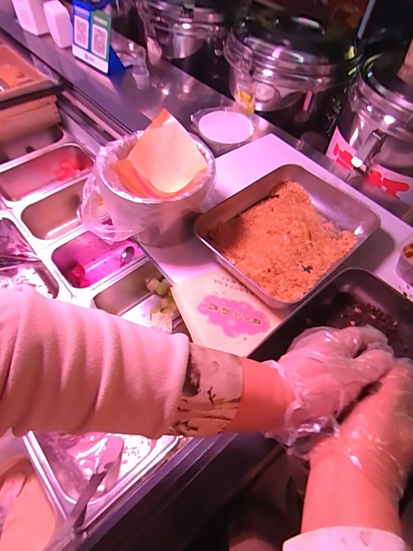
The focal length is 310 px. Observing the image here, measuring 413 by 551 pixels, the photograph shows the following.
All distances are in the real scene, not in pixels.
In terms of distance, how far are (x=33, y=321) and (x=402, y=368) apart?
0.321 metres

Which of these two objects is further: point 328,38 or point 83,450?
point 328,38

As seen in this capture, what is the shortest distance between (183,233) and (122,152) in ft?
0.504

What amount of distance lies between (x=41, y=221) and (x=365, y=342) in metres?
0.775

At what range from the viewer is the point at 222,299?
442 millimetres

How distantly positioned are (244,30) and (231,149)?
0.354 metres

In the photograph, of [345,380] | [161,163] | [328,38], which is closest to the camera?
[345,380]

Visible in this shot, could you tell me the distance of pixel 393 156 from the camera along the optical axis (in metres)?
0.602

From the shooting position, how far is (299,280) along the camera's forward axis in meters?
0.457

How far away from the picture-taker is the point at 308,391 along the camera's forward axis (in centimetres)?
25.9

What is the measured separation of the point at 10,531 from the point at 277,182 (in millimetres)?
685

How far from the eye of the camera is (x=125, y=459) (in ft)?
1.798

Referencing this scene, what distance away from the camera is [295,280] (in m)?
0.456

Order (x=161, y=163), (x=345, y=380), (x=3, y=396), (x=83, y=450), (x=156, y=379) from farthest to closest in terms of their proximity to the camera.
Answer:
(x=83, y=450), (x=161, y=163), (x=345, y=380), (x=156, y=379), (x=3, y=396)

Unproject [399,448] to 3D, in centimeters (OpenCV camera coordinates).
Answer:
(14.6, 13.0, 23.7)

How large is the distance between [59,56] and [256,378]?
1.018 meters

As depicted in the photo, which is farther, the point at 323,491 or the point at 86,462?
the point at 86,462

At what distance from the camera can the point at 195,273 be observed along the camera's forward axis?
0.470m

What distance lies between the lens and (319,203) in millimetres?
555

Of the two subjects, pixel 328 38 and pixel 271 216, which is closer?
pixel 271 216

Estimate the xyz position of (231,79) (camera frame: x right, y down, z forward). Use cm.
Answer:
(6.5, -51.5, 82.5)

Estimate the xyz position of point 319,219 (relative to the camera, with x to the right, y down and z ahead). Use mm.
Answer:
(195, -97, 542)

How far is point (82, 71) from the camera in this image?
860mm
